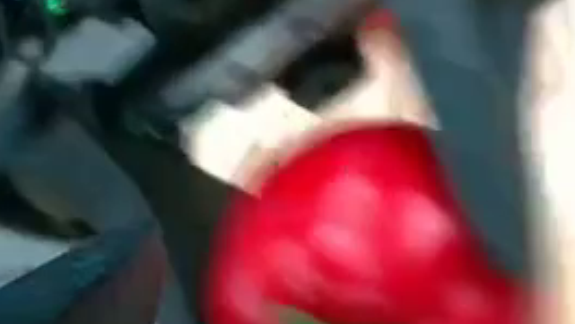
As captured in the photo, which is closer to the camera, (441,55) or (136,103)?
(441,55)

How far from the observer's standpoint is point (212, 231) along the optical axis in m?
0.176

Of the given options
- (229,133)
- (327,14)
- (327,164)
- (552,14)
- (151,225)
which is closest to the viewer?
(151,225)

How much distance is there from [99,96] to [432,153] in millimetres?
91

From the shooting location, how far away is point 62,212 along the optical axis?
170 millimetres

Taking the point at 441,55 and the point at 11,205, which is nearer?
the point at 441,55

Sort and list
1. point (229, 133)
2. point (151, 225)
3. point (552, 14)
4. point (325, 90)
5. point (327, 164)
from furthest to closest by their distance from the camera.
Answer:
point (229, 133) → point (552, 14) → point (325, 90) → point (327, 164) → point (151, 225)

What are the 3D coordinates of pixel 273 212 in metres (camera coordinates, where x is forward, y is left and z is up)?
(0.130, 0.002, -0.009)

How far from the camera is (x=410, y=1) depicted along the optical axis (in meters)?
0.126

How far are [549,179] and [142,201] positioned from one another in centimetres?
22.9

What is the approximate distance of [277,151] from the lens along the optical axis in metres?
0.436

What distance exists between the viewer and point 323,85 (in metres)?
0.190

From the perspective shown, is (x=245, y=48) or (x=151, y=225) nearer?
(x=151, y=225)

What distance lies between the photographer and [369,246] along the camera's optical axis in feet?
0.387

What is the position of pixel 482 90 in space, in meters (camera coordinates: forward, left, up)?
(0.117, -0.033, 0.012)

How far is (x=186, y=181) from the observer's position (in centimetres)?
18.3

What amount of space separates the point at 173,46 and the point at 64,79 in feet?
0.096

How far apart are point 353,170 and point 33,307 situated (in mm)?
62

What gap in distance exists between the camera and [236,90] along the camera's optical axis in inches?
7.10

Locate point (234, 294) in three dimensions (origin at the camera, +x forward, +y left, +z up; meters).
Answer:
(0.131, 0.009, -0.024)

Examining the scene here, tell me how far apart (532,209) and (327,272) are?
0.036 metres

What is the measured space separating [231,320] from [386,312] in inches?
1.19

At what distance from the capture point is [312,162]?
0.132 meters
